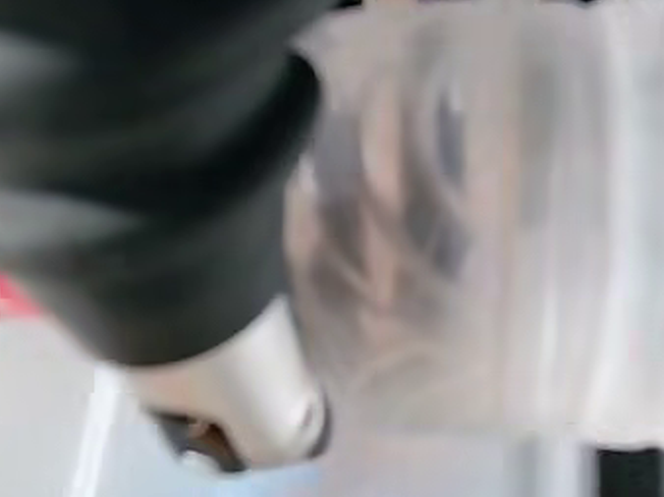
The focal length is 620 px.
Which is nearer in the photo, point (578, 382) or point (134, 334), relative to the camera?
point (134, 334)

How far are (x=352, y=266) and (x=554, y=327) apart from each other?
35 millimetres

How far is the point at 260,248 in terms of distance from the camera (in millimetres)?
76

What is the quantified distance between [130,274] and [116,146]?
0.050 feet

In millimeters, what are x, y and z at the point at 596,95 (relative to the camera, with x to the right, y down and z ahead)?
(40, -23, 96)

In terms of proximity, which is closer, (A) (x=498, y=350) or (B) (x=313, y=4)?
(B) (x=313, y=4)

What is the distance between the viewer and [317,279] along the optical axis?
107mm

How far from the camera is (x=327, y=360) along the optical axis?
0.365ft

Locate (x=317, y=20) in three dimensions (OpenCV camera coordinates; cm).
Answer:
(-0.1, -2.4, 6.7)

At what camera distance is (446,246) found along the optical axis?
0.332 ft

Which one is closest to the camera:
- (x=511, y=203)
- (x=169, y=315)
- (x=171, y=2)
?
(x=171, y=2)

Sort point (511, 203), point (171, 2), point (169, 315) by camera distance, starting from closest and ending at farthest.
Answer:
point (171, 2) < point (169, 315) < point (511, 203)

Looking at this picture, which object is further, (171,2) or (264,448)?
(264,448)

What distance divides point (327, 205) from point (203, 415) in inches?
1.53

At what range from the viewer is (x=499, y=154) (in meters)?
0.098

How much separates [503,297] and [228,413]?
0.155ft

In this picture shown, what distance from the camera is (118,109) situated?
0.178 ft

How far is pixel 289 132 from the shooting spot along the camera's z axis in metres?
0.069

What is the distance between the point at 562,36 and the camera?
10.2cm

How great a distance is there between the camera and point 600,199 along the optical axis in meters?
0.094

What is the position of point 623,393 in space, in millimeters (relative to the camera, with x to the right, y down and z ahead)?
(48, 24, 100)

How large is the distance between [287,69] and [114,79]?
2.2cm
